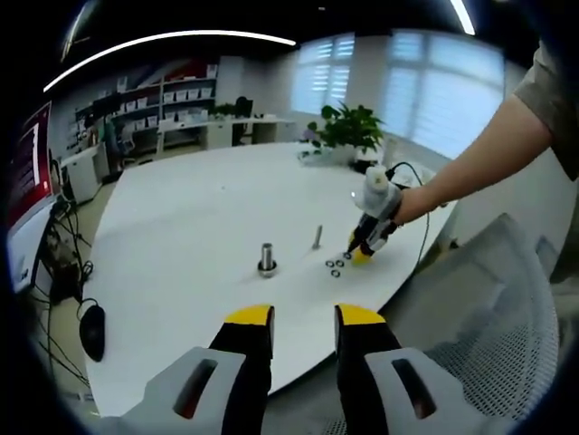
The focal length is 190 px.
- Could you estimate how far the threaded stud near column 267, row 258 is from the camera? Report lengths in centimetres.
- About 32.7 cm
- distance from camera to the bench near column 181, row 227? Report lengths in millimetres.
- About 423 mm
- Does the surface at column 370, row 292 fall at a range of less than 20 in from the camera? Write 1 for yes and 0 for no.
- 1
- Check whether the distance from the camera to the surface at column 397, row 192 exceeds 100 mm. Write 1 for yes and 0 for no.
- 1
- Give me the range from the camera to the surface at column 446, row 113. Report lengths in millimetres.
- About 1533 mm
